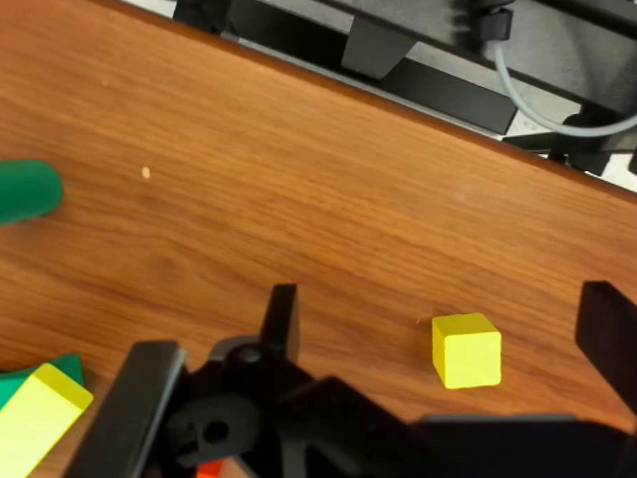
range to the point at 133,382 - 10.4 cm.
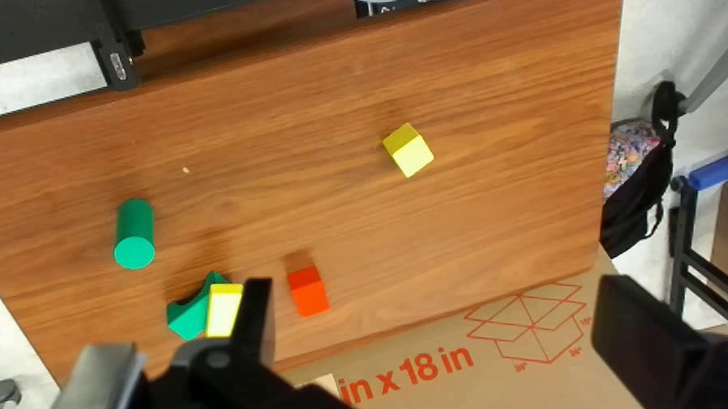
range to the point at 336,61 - 49.6 cm.
